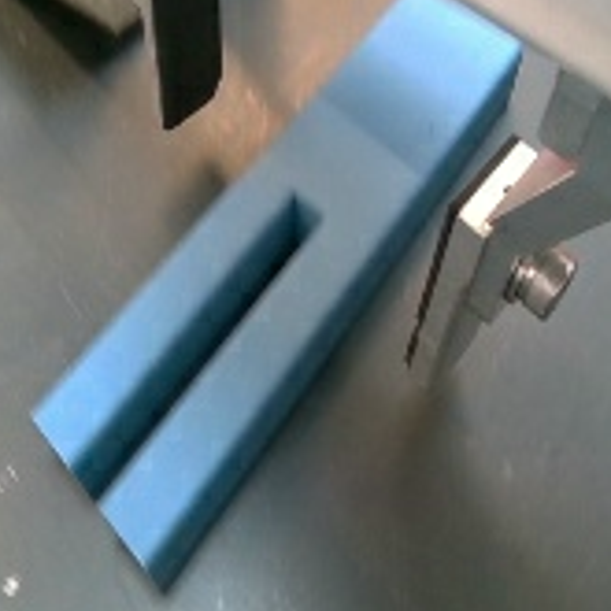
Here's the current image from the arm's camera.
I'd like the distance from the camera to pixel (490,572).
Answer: Estimated at 12.5 centimetres.
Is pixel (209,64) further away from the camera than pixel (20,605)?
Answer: Yes.
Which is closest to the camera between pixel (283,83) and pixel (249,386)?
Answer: Pixel (249,386) is in front.
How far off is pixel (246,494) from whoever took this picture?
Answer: It's 13.3 centimetres away.
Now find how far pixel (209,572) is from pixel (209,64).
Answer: Straight line: 10.0 centimetres.
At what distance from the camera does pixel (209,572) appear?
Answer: Depth: 12.5 centimetres.
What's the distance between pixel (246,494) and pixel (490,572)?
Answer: Looks like 5.4 centimetres.
